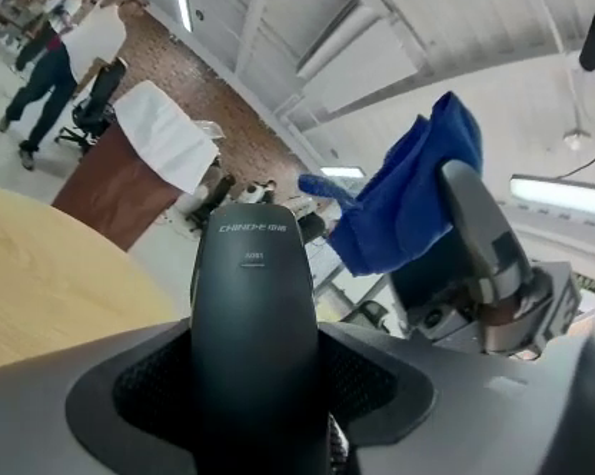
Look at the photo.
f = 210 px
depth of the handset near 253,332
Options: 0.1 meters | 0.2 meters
0.1 meters
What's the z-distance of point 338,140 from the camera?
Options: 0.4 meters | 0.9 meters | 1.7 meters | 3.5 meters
3.5 meters
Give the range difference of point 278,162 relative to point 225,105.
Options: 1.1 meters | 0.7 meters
0.7 meters
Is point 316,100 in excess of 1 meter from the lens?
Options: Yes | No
Yes
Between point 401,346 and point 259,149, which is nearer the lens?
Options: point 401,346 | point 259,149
point 401,346
